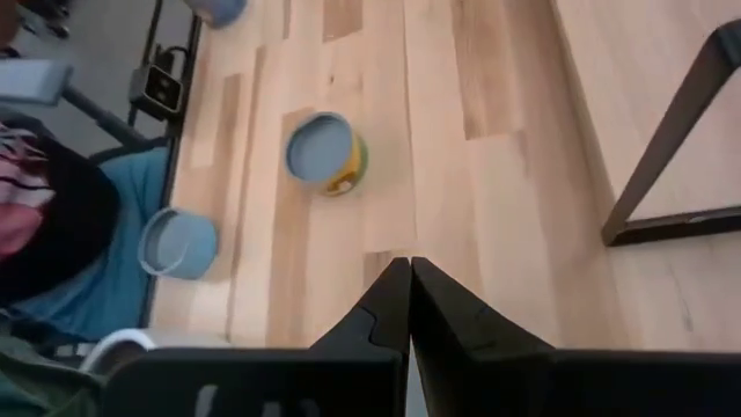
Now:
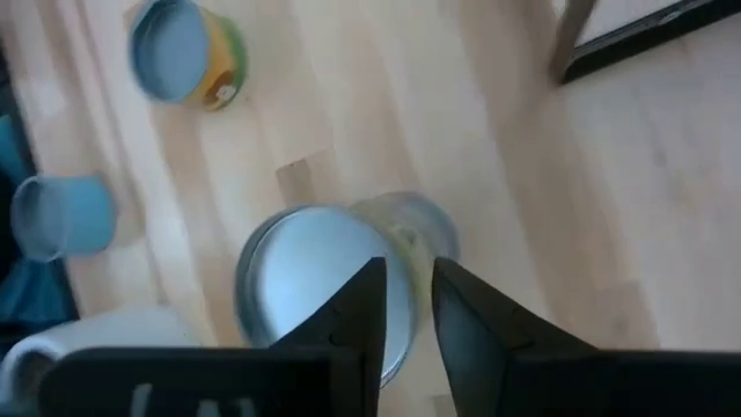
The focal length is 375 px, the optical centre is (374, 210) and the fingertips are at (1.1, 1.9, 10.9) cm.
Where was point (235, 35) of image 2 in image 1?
[364, 150]
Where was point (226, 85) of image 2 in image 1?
[347, 181]
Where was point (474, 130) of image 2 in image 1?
[535, 262]
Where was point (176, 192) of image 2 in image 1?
[274, 250]
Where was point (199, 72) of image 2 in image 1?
[333, 169]
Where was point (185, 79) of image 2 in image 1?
[320, 170]
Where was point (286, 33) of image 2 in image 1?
[402, 158]
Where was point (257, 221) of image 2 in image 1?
[335, 291]
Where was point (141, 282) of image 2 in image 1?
[215, 315]
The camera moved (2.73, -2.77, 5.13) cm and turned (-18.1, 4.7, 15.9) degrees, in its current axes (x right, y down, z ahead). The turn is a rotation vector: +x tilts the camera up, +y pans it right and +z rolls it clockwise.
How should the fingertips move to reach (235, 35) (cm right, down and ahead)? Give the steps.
In image 1: (364, 150)
Lens distortion: small
Without the rotation = (364, 150) rotated by (18.1, -4.7, -15.9) degrees = (295, 28)
Shift in x = 295 − 235 = 60 px
Pixels from centre = 295 − 374 = -79 px
Depth = (focal length × move right − pixels from centre × move ahead) / shift = (375 × 2.73 − (-79) × 5.13) / 60 = (1023.75 − (-405.27)) / 60 = 1429.02 / 60 = 23.8 cm
Right of the camera ≈ -8.9 cm
Down from the camera ≈ -11.2 cm
Offset = (right, down, depth) − fingertips = (-8.9, -11.2, 23.8) − (1.1, 1.9, 10.9) = (-10.0, -13.1, 12.9) cm
Between the fingers? no
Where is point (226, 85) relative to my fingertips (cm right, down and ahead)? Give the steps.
In image 1: (347, 181)
Lens distortion: small
Without the rotation = (347, 181) rotated by (18.1, -4.7, -15.9) degrees = (288, 69)
Shift in x = 288 − 226 = 62 px
Pixels from centre = 288 − 374 = -86 px
Depth = (focal length × move right − pixels from centre × move ahead) / shift = (375 × 2.73 − (-86) × 5.13) / 62 = (1023.75 − (-441.18)) / 62 = 1464.93 / 62 = 23.6 cm
Right of the camera = (x − centre x) × depth / focal length = (226 − 374) × 23.6 / 375 = -9.3 cm
Down from the camera = (y − centre y) × depth / focal length = (85 − 210) × 23.6 / 375 = -7.9 cm
Offset = (right, down, depth) − fingertips = (-9.3, -7.9, 23.6) − (1.1, 1.9, 10.9) = (-10.4, -9.8, 12.7) cm
Between the fingers? no
